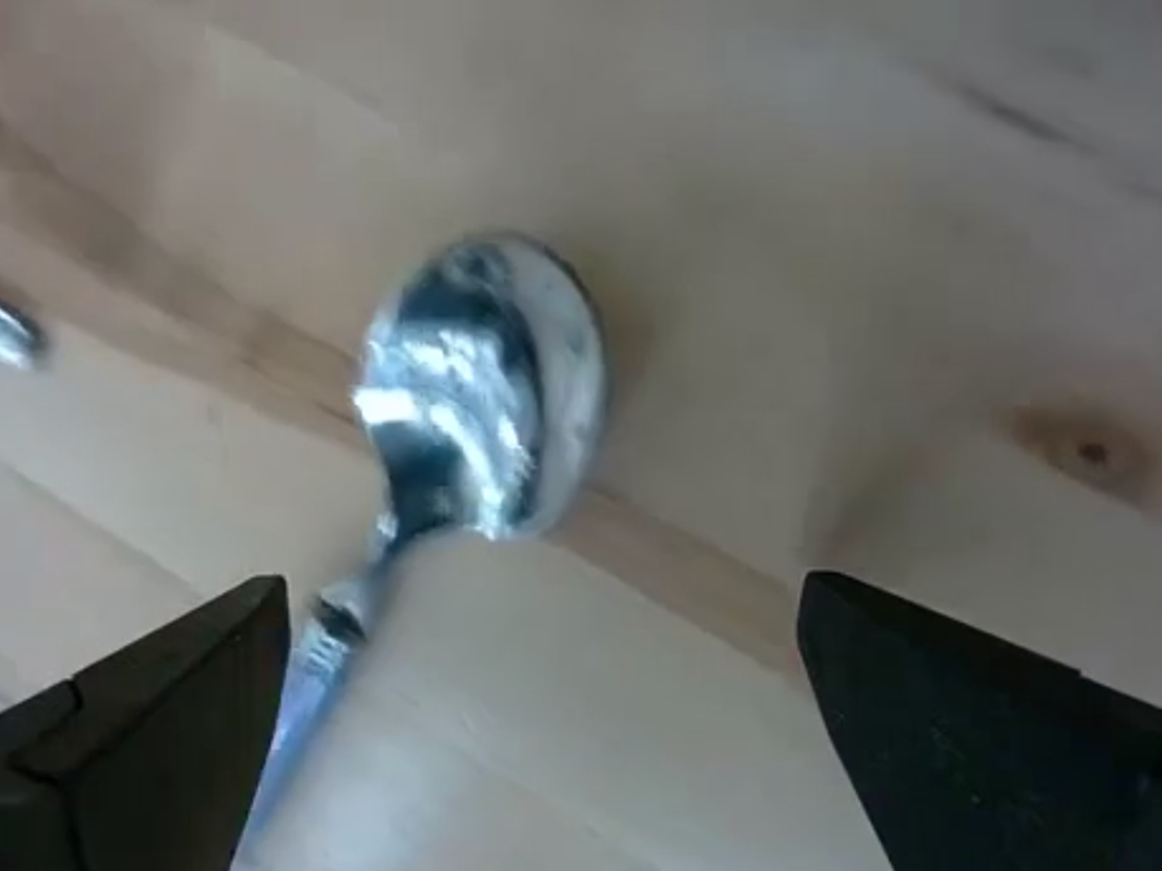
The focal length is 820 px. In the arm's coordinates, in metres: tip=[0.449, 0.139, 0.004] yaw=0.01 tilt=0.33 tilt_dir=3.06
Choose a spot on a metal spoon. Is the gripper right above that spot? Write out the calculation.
Metal spoon: pixel (477, 393)
Spot straight below the gripper: (571, 559)
Error right in the image ~ -0.009 m
Error up in the image ~ 0.029 m
Image right, in the arm's axes = (cos(yaw), sin(yaw)) = (cos(0.01), sin(0.01)) = (1.000, 0.010)
Image up, in the arm's axes = (-sin(yaw), cos(yaw)) = (-0.010, 1.000)
Move = error right * image right + error up * image up = -0.009 * (1.000, 0.010) + 0.029 * (-0.010, 1.000) = (-0.009, 0.029) m
Target = tip + move = (0.449, 0.139) + (-0.009, 0.029) = (0.440, 0.168) m
Distance to move = sqrt((-0.009)**2 + 0.029**2) = 0.030 m
Lined up (within 0.02 m)? 0.030 >= 0.02, so no
